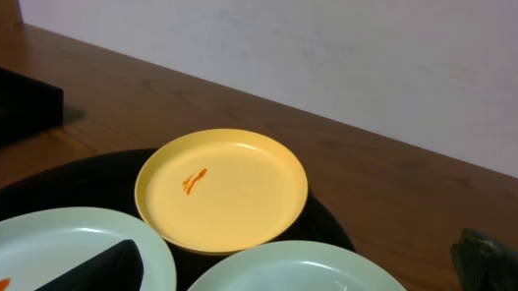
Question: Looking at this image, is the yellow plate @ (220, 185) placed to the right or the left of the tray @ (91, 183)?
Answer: right

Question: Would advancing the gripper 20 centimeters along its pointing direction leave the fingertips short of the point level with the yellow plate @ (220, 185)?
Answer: yes

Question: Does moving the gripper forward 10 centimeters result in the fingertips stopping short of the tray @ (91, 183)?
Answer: yes

